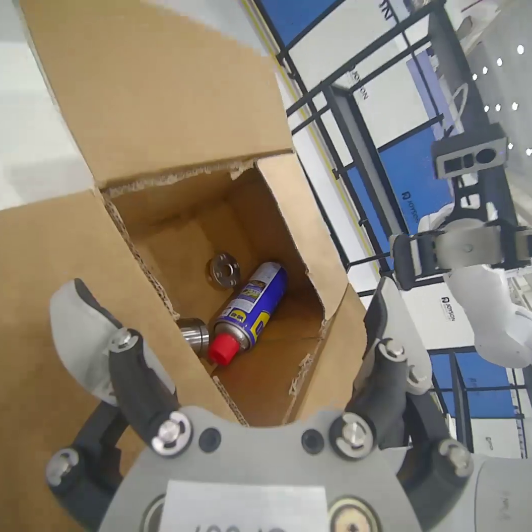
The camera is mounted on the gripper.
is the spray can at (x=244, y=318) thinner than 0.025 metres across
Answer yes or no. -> no
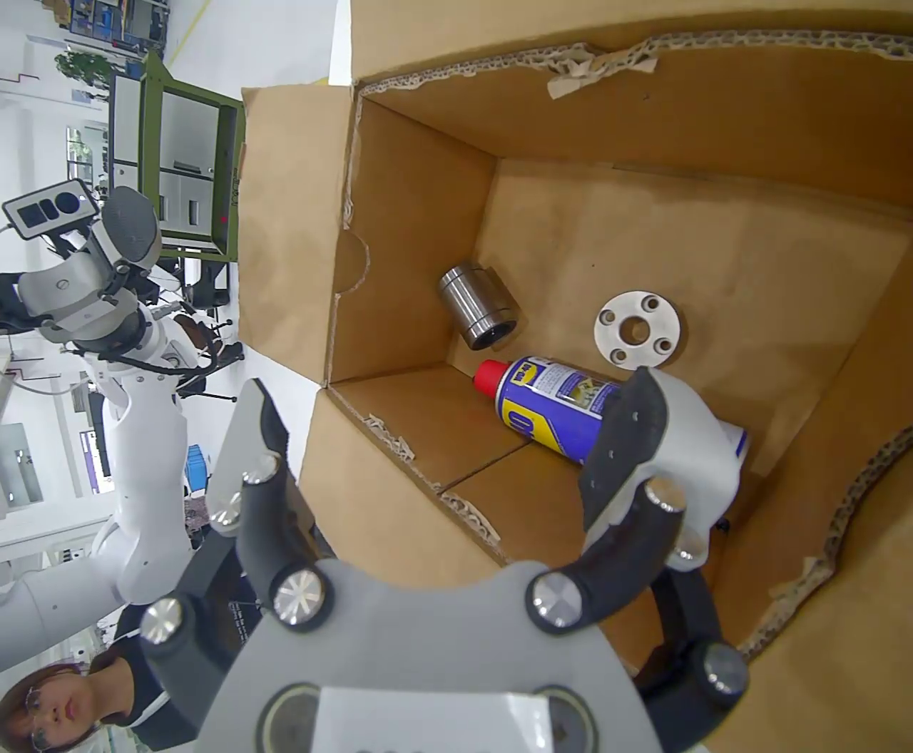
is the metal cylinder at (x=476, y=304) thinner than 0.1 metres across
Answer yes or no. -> yes
